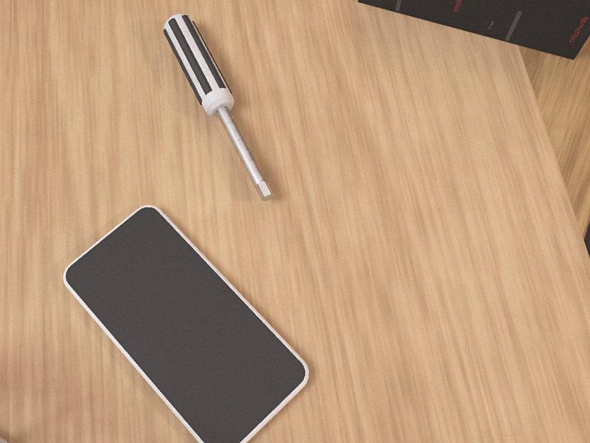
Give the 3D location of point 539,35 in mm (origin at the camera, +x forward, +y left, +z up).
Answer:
(448, -165, 126)

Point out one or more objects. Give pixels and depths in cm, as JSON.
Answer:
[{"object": "phone", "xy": [186, 328], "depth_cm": 38.2}]

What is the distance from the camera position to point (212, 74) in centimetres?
43.2

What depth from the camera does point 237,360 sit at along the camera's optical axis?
0.375m

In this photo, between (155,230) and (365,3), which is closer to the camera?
(155,230)

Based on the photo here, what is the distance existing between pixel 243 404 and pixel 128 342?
0.075m

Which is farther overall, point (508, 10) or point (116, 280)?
point (508, 10)

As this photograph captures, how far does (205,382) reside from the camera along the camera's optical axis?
37.1cm

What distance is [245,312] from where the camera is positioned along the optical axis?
1.266ft

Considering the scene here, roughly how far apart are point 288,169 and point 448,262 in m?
0.116

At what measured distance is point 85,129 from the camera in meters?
0.441

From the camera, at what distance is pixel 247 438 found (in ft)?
1.183

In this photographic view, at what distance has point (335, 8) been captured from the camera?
1.564 ft

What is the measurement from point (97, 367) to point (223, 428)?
8.3cm

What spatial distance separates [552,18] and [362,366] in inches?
10.06

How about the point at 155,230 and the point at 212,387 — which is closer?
the point at 212,387

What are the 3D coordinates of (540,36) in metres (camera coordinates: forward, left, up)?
(0.449, -0.166, 0.125)

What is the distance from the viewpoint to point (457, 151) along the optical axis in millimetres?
433
